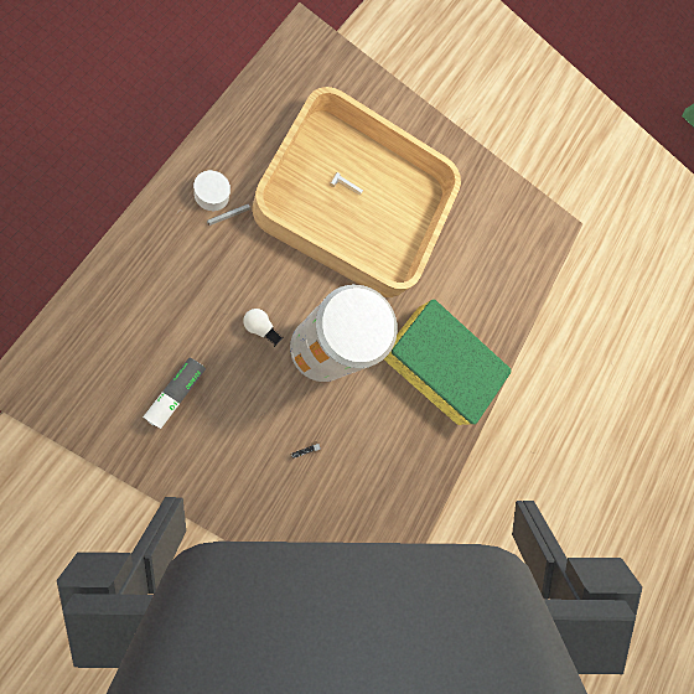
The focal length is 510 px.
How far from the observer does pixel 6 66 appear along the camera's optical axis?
1217 millimetres

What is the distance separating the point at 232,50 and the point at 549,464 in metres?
1.351

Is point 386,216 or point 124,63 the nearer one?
point 386,216

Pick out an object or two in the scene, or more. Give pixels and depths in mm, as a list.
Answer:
- cap [212, 190]: 486 mm
- tray [348, 218]: 537 mm
- sponge [448, 363]: 506 mm
- battery [174, 393]: 447 mm
- can [343, 333]: 390 mm
- bolt [307, 450]: 483 mm

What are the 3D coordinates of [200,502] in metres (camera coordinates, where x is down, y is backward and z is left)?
(0.138, -0.456, 0.131)

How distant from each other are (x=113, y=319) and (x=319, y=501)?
0.827 feet

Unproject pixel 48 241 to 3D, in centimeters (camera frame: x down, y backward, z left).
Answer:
(-24.4, -118.3, 68.7)

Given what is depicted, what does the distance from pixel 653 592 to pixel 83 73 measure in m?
1.538

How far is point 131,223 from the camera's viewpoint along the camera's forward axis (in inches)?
18.81

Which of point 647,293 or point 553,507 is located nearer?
point 553,507

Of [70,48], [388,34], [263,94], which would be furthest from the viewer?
[70,48]

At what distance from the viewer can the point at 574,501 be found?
0.565 m

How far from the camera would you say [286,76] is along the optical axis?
1.793 ft

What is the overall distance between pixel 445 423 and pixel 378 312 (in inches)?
7.40

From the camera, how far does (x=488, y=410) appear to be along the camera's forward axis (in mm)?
551

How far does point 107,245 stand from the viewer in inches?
18.45

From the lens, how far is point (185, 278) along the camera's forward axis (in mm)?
484

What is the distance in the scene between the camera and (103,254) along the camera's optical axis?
0.466 metres
